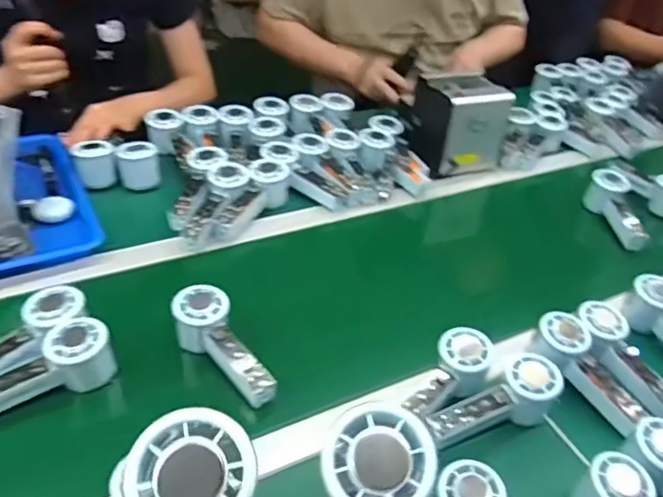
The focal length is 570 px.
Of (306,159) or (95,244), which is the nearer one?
(95,244)

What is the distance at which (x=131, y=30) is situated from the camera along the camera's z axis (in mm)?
1119

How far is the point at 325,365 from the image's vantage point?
40.58 inches

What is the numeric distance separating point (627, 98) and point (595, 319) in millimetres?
787

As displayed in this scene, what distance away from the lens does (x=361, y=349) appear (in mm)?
1059

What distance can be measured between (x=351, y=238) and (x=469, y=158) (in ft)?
0.84

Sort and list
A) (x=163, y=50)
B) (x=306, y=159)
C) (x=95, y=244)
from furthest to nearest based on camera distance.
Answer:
1. (x=163, y=50)
2. (x=306, y=159)
3. (x=95, y=244)

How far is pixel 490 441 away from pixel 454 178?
0.52 m

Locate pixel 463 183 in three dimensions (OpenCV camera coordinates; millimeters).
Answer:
(236, -116, 1004)

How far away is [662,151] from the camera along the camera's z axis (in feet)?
4.76

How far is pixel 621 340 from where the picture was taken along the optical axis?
0.66 m

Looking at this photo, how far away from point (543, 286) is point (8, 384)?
107.8 cm

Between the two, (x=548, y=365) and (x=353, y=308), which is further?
(x=353, y=308)

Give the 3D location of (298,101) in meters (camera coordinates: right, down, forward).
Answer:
(-0.062, -0.281, 1.088)

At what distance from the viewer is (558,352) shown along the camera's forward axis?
634mm

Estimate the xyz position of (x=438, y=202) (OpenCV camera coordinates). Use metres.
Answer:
(0.204, -0.087, 1.070)

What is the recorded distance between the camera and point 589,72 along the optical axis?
1390mm

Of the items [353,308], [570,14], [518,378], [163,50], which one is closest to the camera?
[518,378]

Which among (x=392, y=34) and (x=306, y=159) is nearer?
(x=306, y=159)

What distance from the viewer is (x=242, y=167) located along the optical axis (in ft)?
2.87

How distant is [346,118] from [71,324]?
0.65 m

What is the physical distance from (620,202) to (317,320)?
55.6cm

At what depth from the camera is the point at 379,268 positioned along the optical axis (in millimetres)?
1079
